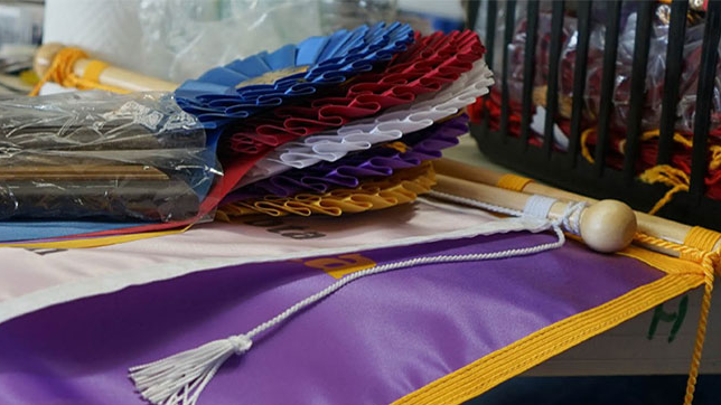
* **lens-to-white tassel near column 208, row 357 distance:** 35.9 in
